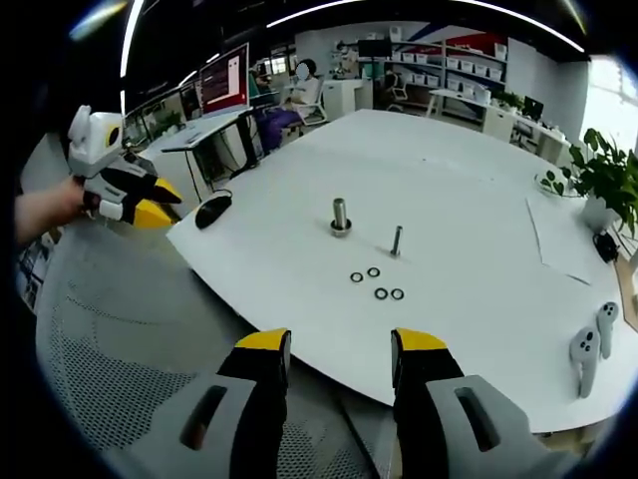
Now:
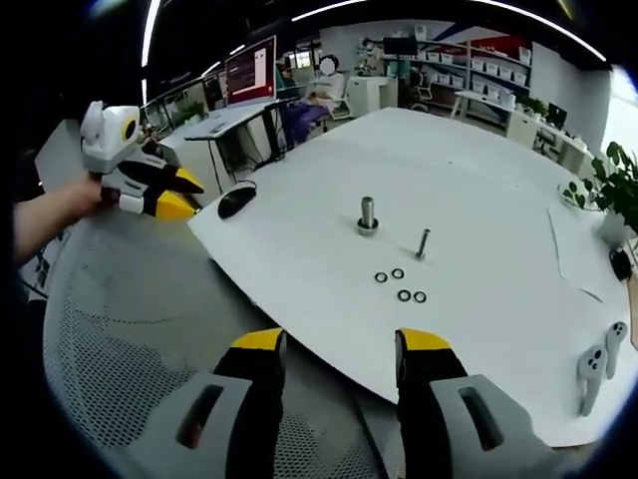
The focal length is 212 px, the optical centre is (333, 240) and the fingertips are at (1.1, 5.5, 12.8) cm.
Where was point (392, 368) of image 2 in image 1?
[387, 369]
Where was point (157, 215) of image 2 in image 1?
[134, 222]
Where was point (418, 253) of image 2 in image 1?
[392, 251]
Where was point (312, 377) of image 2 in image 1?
[295, 381]
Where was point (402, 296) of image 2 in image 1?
[379, 295]
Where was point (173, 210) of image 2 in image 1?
[151, 218]
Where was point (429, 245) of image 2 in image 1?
[403, 243]
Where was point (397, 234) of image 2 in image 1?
[370, 233]
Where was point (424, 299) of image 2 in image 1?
[402, 296]
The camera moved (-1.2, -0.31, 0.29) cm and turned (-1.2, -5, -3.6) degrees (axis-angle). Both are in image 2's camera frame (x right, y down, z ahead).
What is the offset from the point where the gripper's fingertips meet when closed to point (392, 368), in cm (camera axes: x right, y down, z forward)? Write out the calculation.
Match in image 1: (387, 369)
Lens distortion: too large to triangulate
Depth by eye ~ 21.3 cm
Right of the camera ~ 7.1 cm
Down from the camera ~ 15.4 cm
Offset = (right, down, depth) - fingertips = (7.1, 15.4, 21.3) - (1.1, 5.5, 12.8) = (6.0, 9.9, 8.5) cm
Between the fingers? no
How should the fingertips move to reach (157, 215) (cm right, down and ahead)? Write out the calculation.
Match in image 1: (134, 222)
Lens distortion: too large to triangulate
Depth by eye ~ 17.0 cm
Right of the camera ~ -19.2 cm
Down from the camera ~ -2.7 cm
Offset = (right, down, depth) - fingertips = (-19.2, -2.7, 17.0) - (1.1, 5.5, 12.8) = (-20.3, -8.2, 4.2) cm
Between the fingers? no
